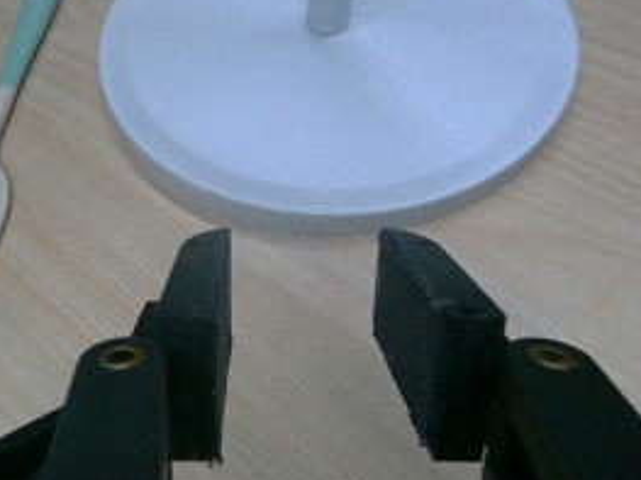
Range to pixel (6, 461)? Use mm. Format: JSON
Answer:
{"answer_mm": 60}
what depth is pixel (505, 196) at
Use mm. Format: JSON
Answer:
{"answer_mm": 208}
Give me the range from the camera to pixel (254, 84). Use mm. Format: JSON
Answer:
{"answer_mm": 222}
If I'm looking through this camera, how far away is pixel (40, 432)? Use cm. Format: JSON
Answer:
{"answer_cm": 6.3}
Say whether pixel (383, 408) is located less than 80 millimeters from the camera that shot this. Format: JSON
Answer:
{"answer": false}
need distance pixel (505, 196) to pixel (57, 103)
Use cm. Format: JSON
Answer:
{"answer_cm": 19.5}
